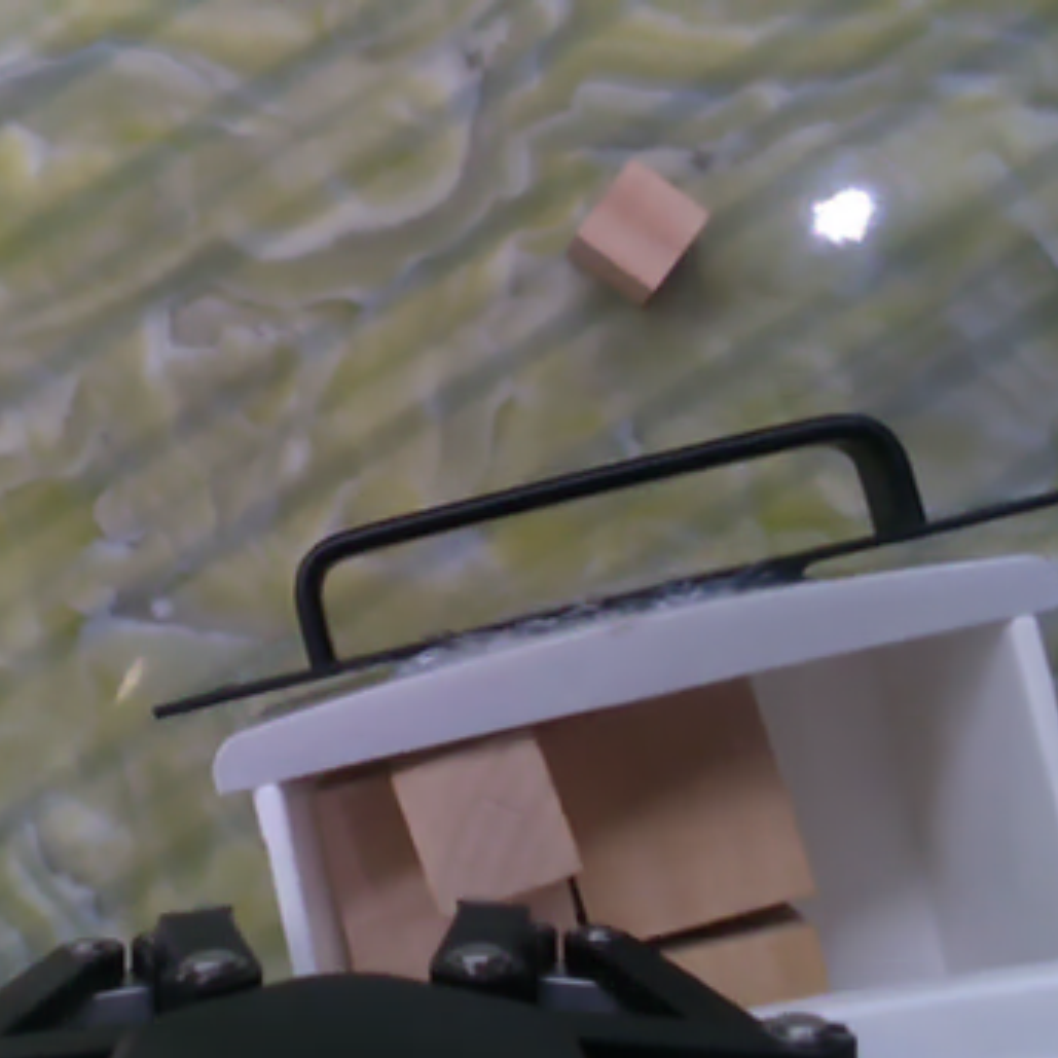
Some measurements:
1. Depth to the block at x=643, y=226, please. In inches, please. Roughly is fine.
Around 17in.
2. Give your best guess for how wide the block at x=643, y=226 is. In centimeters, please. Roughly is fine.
My estimate is 3cm.
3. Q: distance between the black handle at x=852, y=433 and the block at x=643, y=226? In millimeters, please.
Around 131mm, point to point.
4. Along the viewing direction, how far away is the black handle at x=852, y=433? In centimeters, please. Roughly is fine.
About 33cm.
